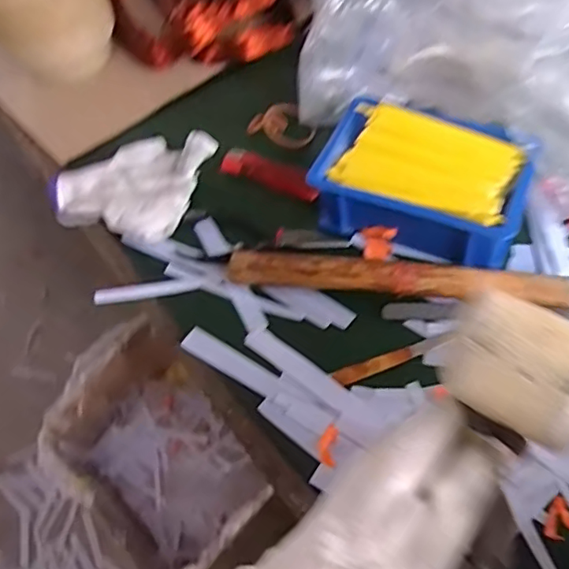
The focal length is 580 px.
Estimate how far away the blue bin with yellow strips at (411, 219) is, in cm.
41.8
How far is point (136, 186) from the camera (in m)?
0.433
